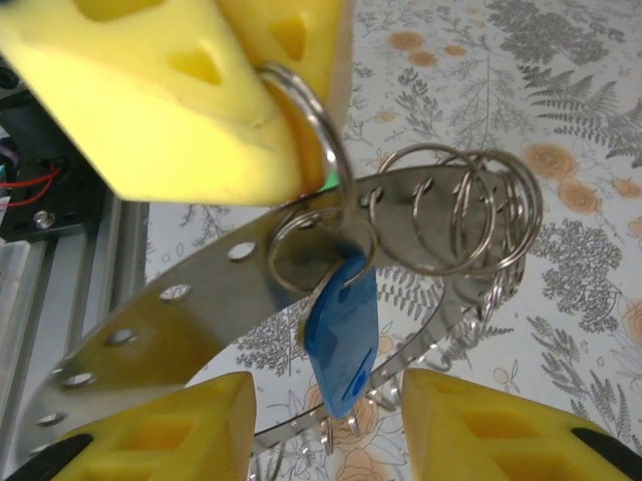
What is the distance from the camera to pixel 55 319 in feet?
0.833

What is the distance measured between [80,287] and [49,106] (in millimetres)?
261

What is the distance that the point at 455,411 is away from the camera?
69 mm

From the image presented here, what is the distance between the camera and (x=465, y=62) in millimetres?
402

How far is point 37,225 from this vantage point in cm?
28.7

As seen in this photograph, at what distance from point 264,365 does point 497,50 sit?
1.296 feet

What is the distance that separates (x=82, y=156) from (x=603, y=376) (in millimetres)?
396

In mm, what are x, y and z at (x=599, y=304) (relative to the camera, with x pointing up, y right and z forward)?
(-40, 171, 240)

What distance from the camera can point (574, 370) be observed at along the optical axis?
8.60 inches

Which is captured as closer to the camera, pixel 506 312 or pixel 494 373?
pixel 494 373

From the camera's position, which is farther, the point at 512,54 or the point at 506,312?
the point at 512,54

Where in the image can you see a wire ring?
[326,130]

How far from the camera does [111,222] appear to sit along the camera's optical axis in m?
0.300

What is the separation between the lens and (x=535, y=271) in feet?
0.841

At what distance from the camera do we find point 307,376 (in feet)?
0.737

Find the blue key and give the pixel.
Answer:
(341, 331)

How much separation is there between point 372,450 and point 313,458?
0.101ft

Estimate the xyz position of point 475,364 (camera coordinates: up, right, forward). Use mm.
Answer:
(-71, 87, 223)

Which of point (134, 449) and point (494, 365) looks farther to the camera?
point (494, 365)

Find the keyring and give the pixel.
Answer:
(347,190)
